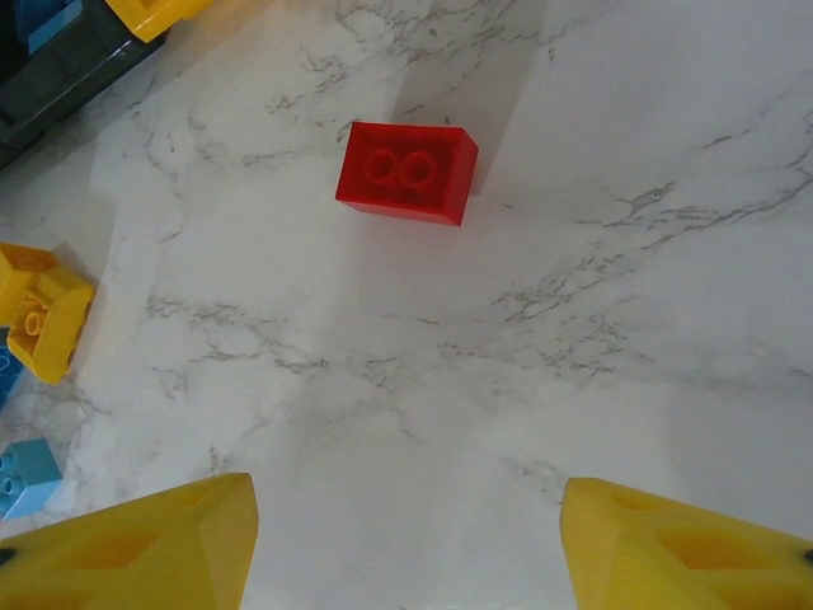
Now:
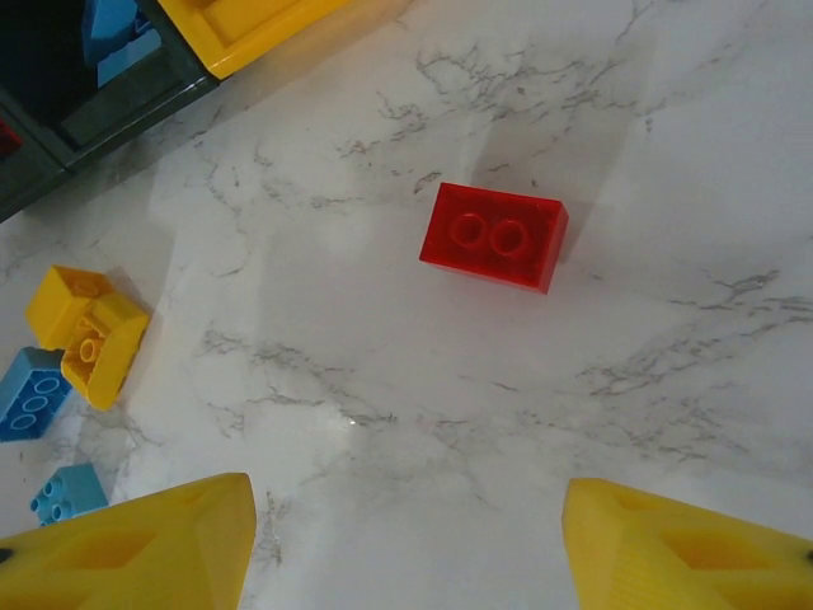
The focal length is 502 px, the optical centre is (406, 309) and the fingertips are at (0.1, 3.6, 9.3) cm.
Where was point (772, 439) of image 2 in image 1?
[674, 346]
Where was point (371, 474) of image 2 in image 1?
[306, 420]
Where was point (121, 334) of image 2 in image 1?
[65, 306]
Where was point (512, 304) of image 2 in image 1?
[430, 240]
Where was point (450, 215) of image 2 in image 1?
[362, 153]
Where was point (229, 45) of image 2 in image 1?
[149, 5]
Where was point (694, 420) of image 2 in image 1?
[602, 335]
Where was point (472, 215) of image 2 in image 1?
[382, 151]
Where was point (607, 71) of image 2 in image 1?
[512, 5]
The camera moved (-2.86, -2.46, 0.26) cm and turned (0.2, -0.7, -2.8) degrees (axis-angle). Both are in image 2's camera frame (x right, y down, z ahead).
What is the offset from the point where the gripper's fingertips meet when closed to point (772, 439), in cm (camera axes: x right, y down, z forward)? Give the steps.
Same point in image 1: (674, 346)
Lens distortion: small
Without the rotation = (674, 346) rotated by (-0.2, 0.7, 2.8) degrees = (680, 361)
Disparity in x = 680 - 772 = -92 px
Pixels from centre = 680 - 406 = 274 px
Depth = (focal length · move right - pixels from centre · move ahead) / disparity = (502 · (-2.86) - 274 · 0.26) / (-92) = (-1435.72 - 71.24) / (-92) = -1506.96 / (-92) = 16.4 cm
Right of the camera ≈ 12.2 cm
Down from the camera ≈ 4.3 cm
From the fingertips = (right, down, depth) - fingertips = (12.2, 4.3, 16.4) - (0.1, 3.6, 9.3) = (12.1, 0.7, 7.1) cm
Would the fingertips close on that exact spot? no
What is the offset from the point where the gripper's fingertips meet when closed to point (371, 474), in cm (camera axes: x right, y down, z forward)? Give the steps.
Same point in image 1: (306, 420)
Lens distortion: small
Without the rotation = (306, 420) rotated by (-0.2, 0.7, 2.8) degrees = (307, 417)
Disparity in x = 307 - 371 = -64 px
Pixels from centre = 307 - 406 = -99 px
Depth = (focal length · move right - pixels from centre · move ahead) / disparity = (502 · (-2.86) - (-99) · 0.26) / (-64) = (-1435.72 - (-25.74)) / (-64) = -1409.98 / (-64) = 22.0 cm
Right of the camera = (x - centre x) · depth / focal length = (371 - 406) · 22.0 / 502 = -1.5 cm
Down from the camera = (y - centre y) · depth / focal length = (474 - 309) · 22.0 / 502 = 7.2 cm
From the fingertips = (right, down, depth) - fingertips = (-1.5, 7.2, 22.0) - (0.1, 3.6, 9.3) = (-1.6, 3.6, 12.7) cm
Would the fingertips close on that exact spot? no
